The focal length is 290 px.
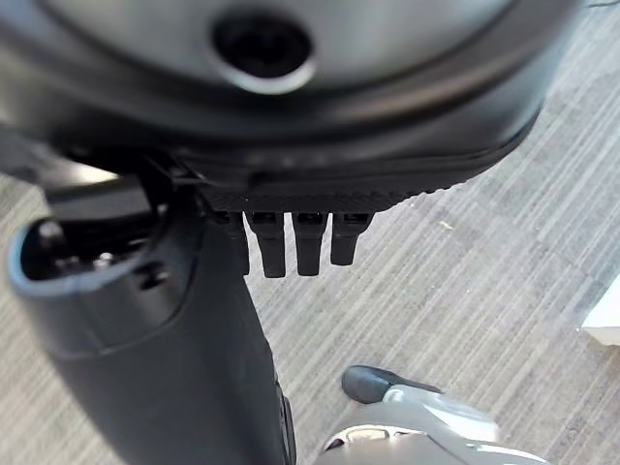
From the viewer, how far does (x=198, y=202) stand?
0.204 ft

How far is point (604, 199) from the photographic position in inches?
23.53

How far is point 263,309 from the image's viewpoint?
68.3 cm

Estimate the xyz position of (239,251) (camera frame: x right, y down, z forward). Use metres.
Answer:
(-0.034, 0.004, 0.143)

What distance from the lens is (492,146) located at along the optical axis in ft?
0.21

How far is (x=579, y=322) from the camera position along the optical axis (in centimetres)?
56.8

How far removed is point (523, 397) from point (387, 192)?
0.70 meters

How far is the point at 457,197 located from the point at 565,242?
0.22 meters

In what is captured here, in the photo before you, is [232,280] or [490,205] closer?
[232,280]

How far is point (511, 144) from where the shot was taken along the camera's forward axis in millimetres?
66

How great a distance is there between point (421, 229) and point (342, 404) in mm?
415

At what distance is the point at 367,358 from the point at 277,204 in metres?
0.62

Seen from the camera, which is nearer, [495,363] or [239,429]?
[239,429]

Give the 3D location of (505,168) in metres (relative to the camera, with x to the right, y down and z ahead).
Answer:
(0.430, -0.164, 0.643)

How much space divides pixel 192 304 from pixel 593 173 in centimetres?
84.7

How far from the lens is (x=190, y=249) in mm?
55

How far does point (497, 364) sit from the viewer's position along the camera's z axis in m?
0.58

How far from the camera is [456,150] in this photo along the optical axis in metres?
0.06

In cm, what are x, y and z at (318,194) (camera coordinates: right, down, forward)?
(0.2, -1.2, 7.2)

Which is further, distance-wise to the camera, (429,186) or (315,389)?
(315,389)

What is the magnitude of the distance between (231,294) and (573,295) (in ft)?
2.47
